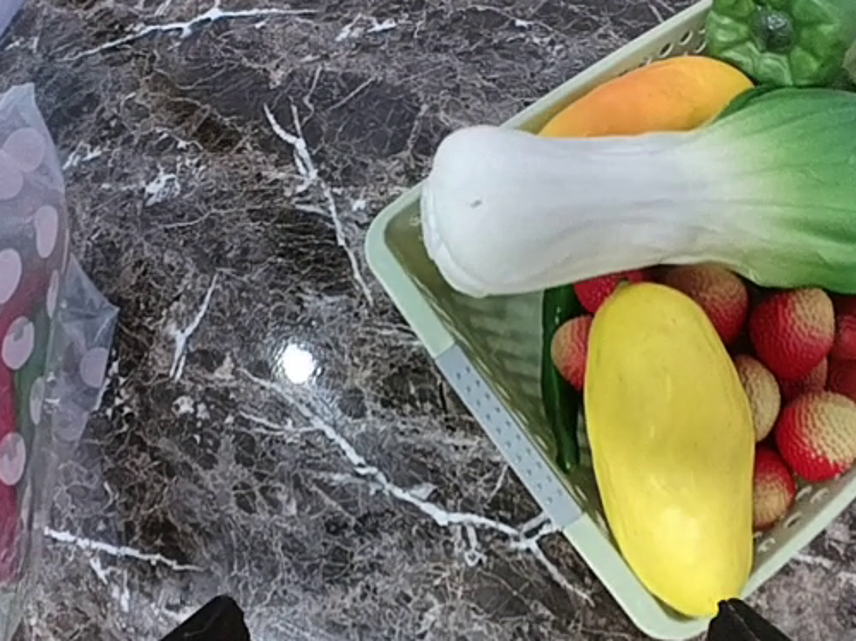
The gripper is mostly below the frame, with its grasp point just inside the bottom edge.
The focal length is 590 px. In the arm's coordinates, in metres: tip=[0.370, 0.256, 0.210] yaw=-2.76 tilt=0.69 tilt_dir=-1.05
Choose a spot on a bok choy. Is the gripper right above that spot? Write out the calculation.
Bok choy: pixel (699, 204)
Going straight down, the gripper lands at: (525, 534)
Error right in the picture ≈ 0.065 m
Error up in the picture ≈ 0.113 m
Picture right, in the arm's axes = (cos(yaw), sin(yaw)) = (cos(-2.76), sin(-2.76)) = (-0.928, -0.372)
Picture up, in the arm's axes = (-sin(yaw), cos(yaw)) = (0.372, -0.928)
Move = error right × picture right + error up × picture up = 0.065 × (-0.928, -0.372) + 0.113 × (0.372, -0.928) = (-0.018, -0.129) m
New position = tip + move = (0.370, 0.256) + (-0.018, -0.129) = (0.352, 0.127) m
Length of the move = √((-0.018)² + (-0.129)²) = 0.130 m
Lined up (within 0.02 m)? 0.130 ≥ 0.02, so no
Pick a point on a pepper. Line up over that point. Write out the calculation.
Pepper: pixel (784, 5)
Going straight down, the gripper lands at: (525, 534)
Error right in the picture ≈ 0.127 m
Error up in the picture ≈ 0.216 m
Picture right, in the arm's axes = (cos(yaw), sin(yaw)) = (cos(-2.76), sin(-2.76)) = (-0.928, -0.372)
Picture up, in the arm's axes = (-sin(yaw), cos(yaw)) = (0.372, -0.928)
Move = error right × picture right + error up × picture up = 0.127 × (-0.928, -0.372) + 0.216 × (0.372, -0.928) = (-0.038, -0.248) m
New position = tip + move = (0.370, 0.256) + (-0.038, -0.248) = (0.332, 0.008) m
Length of the move = √((-0.038)² + (-0.248)²) = 0.251 m
Lined up before moving (within 0.02 m)? 0.251 ≥ 0.02, so no
